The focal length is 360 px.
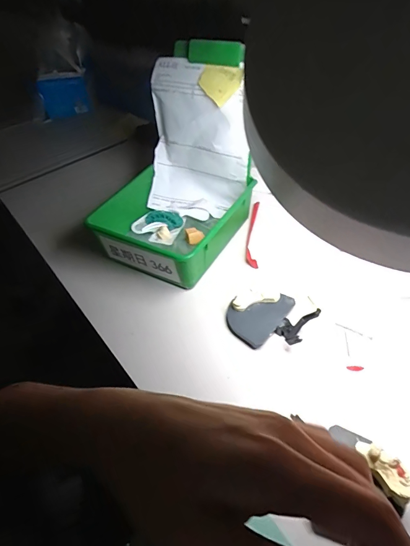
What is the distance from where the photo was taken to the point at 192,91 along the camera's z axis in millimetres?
444

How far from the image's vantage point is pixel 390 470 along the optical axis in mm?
254

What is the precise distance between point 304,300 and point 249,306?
0.063 m

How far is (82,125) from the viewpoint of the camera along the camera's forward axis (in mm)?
798

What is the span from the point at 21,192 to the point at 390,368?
0.651 meters

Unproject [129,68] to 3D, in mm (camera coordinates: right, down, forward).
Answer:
(-156, -426, 755)

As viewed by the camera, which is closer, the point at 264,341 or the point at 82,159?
the point at 264,341

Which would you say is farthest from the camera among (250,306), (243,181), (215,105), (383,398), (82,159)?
(82,159)

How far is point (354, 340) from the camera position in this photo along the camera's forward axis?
359mm

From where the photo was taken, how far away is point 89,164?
68.0 cm

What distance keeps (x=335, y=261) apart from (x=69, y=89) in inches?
24.50

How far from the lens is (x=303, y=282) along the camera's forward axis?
41.8cm

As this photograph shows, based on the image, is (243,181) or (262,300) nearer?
(262,300)

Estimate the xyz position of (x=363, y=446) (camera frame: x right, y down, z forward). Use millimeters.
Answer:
(118, 129, 269)

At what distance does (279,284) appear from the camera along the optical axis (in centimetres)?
41.3

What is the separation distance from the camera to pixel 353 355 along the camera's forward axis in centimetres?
34.6

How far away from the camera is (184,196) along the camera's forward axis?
519mm

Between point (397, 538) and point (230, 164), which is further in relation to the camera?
point (230, 164)

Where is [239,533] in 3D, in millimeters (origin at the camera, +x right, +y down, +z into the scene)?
(13, 100, 140)

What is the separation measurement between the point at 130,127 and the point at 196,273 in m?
0.411

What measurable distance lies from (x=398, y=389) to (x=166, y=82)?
0.427m

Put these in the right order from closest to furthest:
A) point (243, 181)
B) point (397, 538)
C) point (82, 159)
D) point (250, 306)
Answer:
1. point (397, 538)
2. point (250, 306)
3. point (243, 181)
4. point (82, 159)

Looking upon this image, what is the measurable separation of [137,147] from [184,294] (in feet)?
1.352
